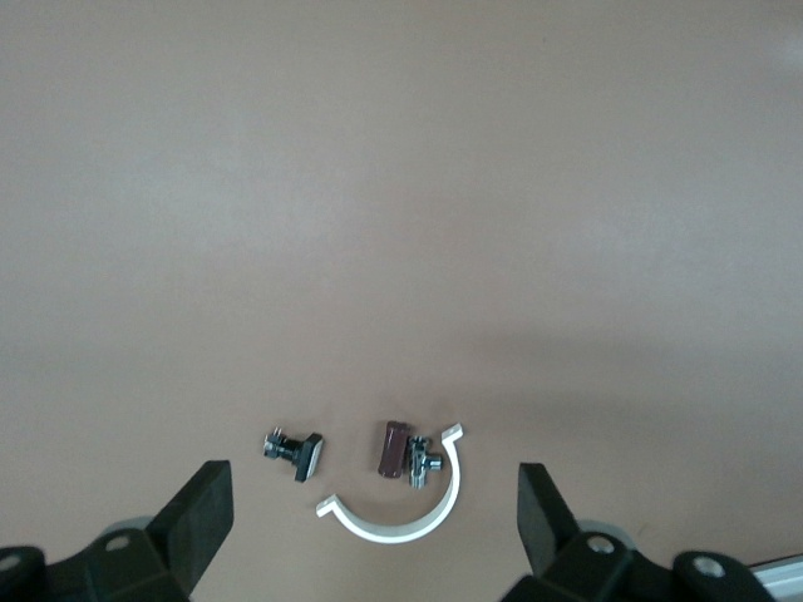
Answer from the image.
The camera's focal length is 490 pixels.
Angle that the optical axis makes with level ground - 85°
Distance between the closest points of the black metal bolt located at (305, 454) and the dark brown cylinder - 7.0 centimeters
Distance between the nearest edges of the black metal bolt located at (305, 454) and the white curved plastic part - 3.7 centimeters
